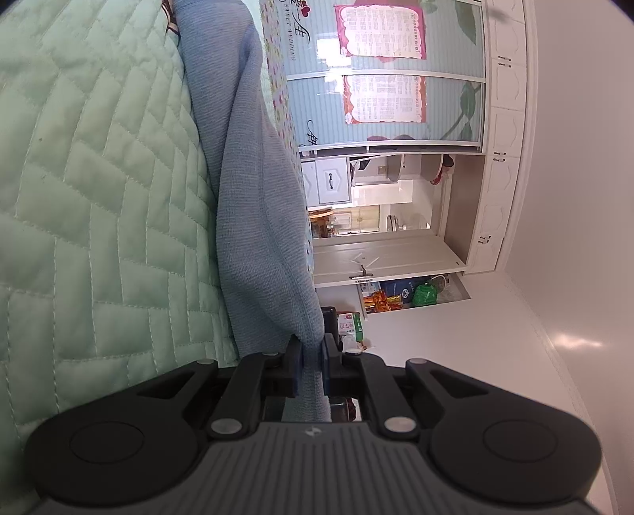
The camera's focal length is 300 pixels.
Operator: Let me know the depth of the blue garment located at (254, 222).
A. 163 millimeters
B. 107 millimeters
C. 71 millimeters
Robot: A. 163 millimeters
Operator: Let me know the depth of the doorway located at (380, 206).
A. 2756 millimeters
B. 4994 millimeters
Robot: B. 4994 millimeters
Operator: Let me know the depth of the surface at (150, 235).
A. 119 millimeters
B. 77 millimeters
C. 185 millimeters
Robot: A. 119 millimeters
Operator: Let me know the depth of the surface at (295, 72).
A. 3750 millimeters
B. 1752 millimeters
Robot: B. 1752 millimeters
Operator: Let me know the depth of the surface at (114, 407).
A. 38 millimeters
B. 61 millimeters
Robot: B. 61 millimeters
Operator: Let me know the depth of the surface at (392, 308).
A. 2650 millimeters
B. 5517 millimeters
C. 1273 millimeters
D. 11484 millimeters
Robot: A. 2650 millimeters
